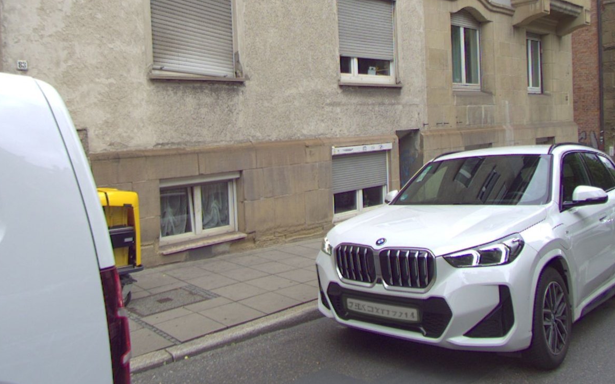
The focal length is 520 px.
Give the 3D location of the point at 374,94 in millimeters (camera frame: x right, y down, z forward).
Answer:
(1280, -1806, 10076)

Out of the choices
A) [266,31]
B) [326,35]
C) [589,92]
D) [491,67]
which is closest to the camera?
[266,31]

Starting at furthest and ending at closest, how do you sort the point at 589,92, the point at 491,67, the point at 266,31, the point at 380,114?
1. the point at 589,92
2. the point at 491,67
3. the point at 380,114
4. the point at 266,31

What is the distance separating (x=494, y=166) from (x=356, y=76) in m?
5.04

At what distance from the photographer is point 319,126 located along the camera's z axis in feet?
29.5

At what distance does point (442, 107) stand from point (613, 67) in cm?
1326

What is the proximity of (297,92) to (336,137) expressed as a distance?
1.18 meters

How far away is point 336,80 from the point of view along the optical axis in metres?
9.30

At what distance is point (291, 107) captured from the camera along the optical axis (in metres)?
8.48

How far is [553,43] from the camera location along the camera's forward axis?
16.5m

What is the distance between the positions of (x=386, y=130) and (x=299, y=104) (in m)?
2.42

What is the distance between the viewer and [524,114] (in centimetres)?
1508

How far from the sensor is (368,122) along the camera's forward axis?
9975 millimetres

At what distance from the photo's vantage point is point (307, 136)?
8831 mm

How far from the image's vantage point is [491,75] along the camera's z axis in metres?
13.8

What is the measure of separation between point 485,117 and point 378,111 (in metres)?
4.43

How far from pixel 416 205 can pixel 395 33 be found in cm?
668

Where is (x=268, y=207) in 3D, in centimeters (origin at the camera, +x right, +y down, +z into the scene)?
(-60, 23, 812)

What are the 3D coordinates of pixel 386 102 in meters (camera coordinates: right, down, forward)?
(1.54, -1.70, 10.38)

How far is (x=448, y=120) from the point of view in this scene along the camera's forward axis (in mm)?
12135

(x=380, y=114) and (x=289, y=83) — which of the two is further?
(x=380, y=114)

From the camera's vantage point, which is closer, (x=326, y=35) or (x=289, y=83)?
(x=289, y=83)

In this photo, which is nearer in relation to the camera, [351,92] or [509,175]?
[509,175]
